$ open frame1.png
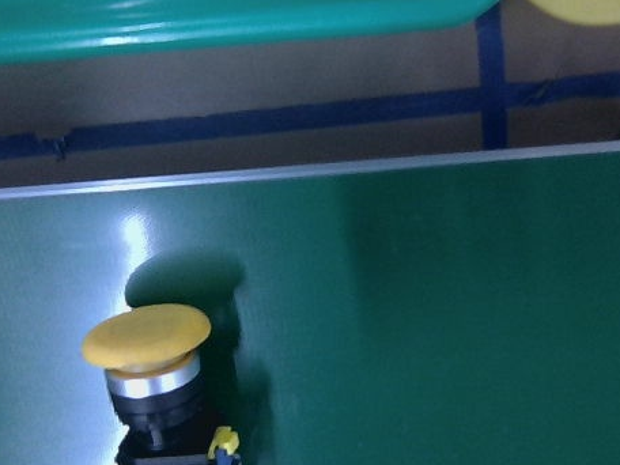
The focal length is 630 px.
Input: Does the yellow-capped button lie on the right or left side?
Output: left
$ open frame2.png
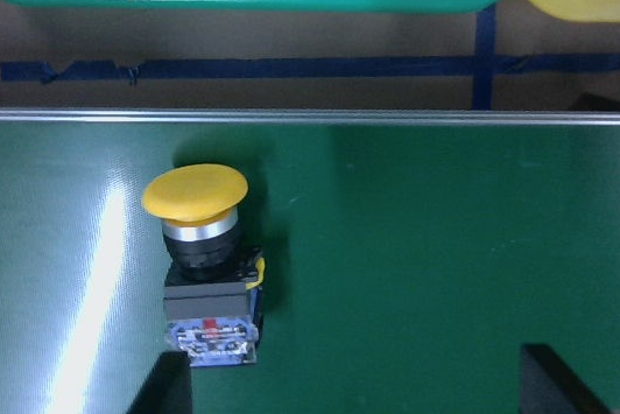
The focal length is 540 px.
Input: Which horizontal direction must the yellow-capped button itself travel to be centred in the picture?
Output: right
